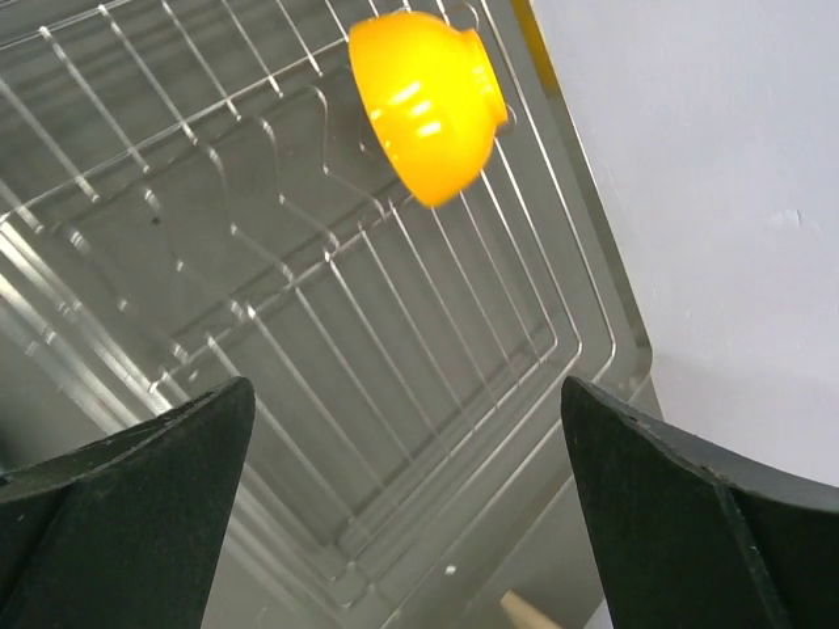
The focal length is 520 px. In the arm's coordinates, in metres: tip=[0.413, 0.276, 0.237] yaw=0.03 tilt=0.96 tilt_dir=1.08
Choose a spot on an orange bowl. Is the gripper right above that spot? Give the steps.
Orange bowl: at (426, 81)
Spot straight below the gripper: (210, 327)
Gap right in the picture ≈ 0.079 m
Gap up in the picture ≈ 0.132 m
Picture right, in the arm's axes = (cos(yaw), sin(yaw)) = (cos(0.03), sin(0.03)) = (1.000, 0.030)
Picture up, in the arm's axes = (-sin(yaw), cos(yaw)) = (-0.030, 1.000)
Move = gap right * picture right + gap up * picture up = 0.079 * (1.000, 0.030) + 0.132 * (-0.030, 1.000) = (0.075, 0.134) m
New position = tip + move = (0.413, 0.276) + (0.075, 0.134) = (0.488, 0.410) m
Distance to move = sqrt(0.075^2 + 0.134^2) = 0.154 m
Lined up (within 0.02 m)? 0.154 >= 0.02, so no
